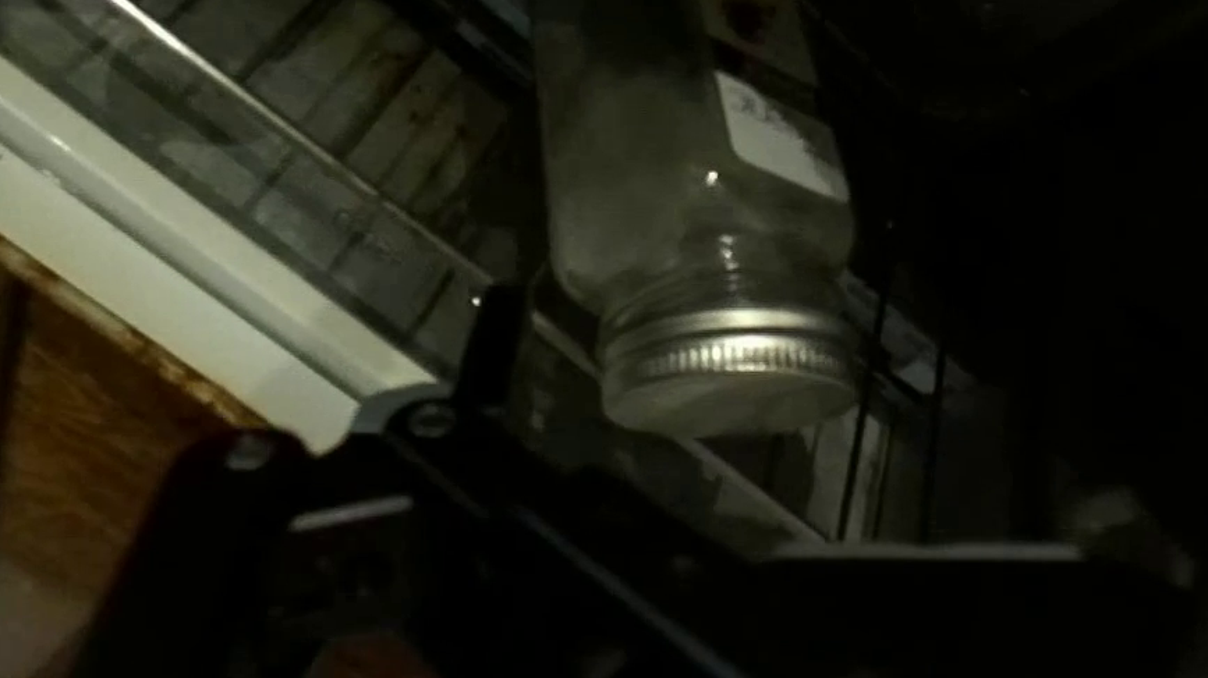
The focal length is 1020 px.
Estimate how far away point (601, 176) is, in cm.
19.6
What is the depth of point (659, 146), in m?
0.186
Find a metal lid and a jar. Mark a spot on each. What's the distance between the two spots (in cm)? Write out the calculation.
Metal lid: pixel (741, 368), depth ≈ 16.6 cm
Jar: pixel (697, 194), depth ≈ 17.5 cm
Difference across the image ≈ 2.9 cm
Depth difference = 17.5 − 16.6 = 0.9 cm
Distance = √(difference across the image² + depth difference²) = √(2.9² + 0.9²) = 3.0 cm
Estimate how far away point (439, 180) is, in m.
0.244
